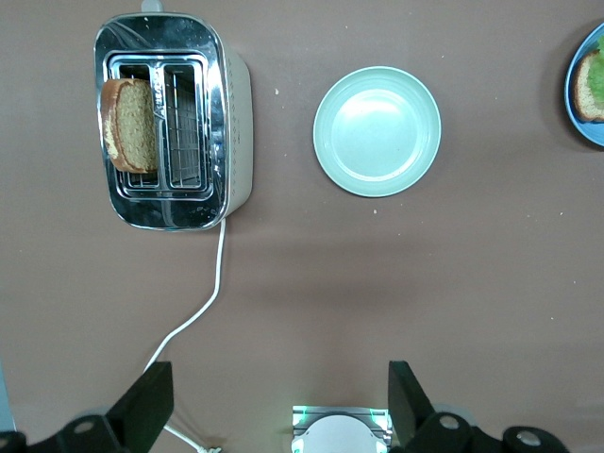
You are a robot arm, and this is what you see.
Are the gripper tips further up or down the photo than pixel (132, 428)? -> The gripper tips are further up in the photo.
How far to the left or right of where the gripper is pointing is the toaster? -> 11.0 cm to the left, approximately.
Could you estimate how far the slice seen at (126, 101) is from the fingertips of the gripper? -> About 36.1 cm straight-line.
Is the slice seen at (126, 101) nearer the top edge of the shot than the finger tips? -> Yes.
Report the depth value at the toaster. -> I'd say 41.1 cm.
